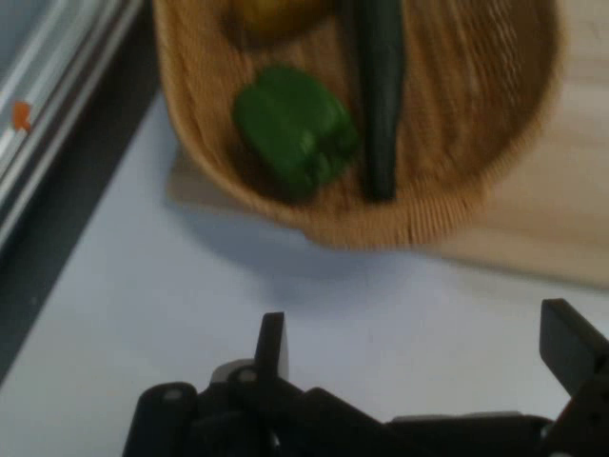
Measured point to point, the pepper seen at (296, 129) and the basket seen at (457, 214) are 4.5 in apart.
From the image, the width of the pepper seen at (296, 129) is estimated at 2.5 in.
Looking at the yellow vegetable seen at (271, 14) and the pepper seen at (296, 129), what sits nearer the lens is the pepper.
Measured end to end, the pepper seen at (296, 129) is approximately 3.5 in.
The range from the camera to the basket seen at (457, 214) is 13.6 in.
